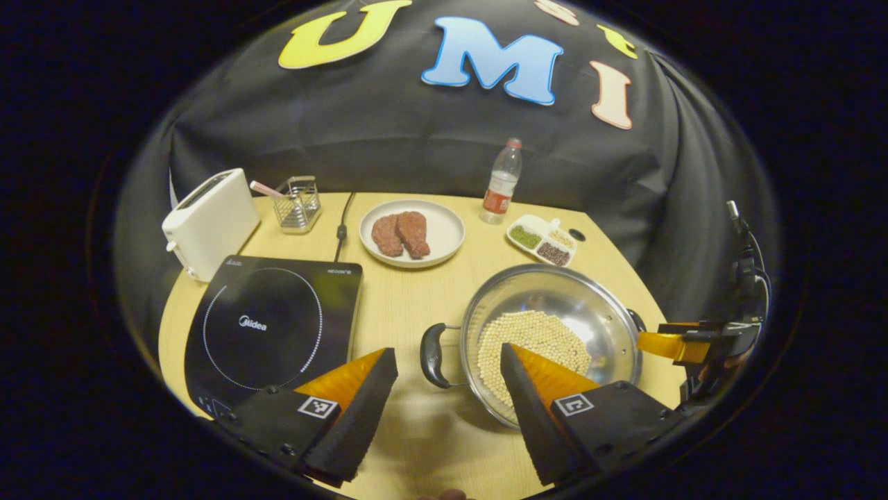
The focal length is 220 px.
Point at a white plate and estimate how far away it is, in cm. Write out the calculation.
Location: (445, 230)
Edges: (360, 233), (464, 233)
Size in the image = 464 - 360 = 104 px
Physical size ≈ 21.2 cm
Depth = focal length · physical size / size in the image = 220 · 21.2 / 104 = 44.8 cm
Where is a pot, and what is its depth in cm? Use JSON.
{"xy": [535, 287], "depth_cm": 31.5}
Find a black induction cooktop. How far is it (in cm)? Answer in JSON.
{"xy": [272, 325], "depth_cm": 19.9}
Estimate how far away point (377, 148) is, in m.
0.49
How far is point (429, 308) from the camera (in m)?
0.32
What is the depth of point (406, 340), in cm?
27.7
